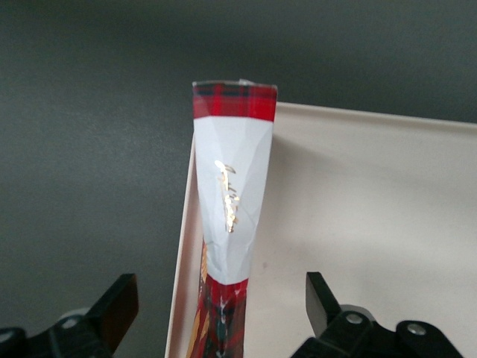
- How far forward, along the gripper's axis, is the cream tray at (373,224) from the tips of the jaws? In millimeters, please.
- about 69 mm
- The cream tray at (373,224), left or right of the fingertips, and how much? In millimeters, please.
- right: 118 mm
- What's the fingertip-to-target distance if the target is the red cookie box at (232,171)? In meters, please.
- about 0.068 m
